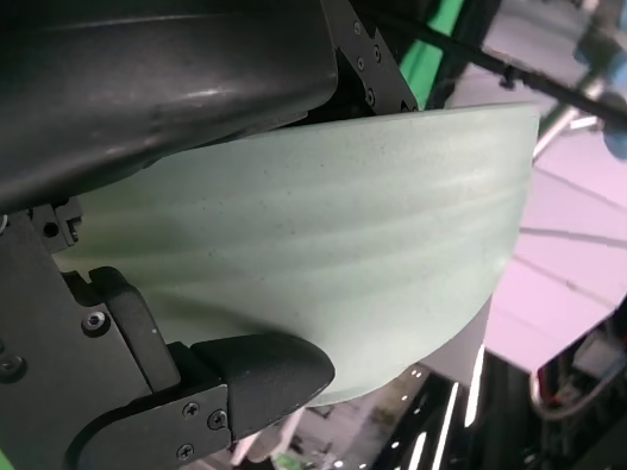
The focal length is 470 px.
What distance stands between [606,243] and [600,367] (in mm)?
3342

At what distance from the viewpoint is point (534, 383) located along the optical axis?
5194 mm

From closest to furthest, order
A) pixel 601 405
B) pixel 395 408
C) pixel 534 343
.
pixel 534 343
pixel 601 405
pixel 395 408

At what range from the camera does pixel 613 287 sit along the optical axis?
74.10 inches

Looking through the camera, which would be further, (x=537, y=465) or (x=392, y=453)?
(x=392, y=453)

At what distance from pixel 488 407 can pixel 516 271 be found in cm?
407.0

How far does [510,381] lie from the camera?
5.358m

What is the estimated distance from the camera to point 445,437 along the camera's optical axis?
18.229 feet

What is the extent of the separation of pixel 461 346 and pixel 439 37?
98.2 centimetres

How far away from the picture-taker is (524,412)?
5268 millimetres

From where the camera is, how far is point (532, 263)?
6.561 feet

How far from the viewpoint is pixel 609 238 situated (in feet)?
5.902

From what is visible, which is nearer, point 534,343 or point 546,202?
point 546,202

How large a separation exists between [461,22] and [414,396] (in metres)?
5.251

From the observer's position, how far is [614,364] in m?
4.259

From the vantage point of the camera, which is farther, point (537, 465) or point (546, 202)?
point (537, 465)

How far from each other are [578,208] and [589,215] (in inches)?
2.03

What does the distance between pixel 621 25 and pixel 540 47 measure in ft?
1.547

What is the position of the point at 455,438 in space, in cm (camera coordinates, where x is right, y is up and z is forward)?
(171.9, -246.8, 555.7)

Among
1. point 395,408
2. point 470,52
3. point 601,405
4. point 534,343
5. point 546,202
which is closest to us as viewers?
point 470,52

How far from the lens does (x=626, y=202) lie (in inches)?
67.71

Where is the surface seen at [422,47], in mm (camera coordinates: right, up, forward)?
(180, 309, 747)

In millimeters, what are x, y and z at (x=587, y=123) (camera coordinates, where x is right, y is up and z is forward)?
(846, 346, 1367)
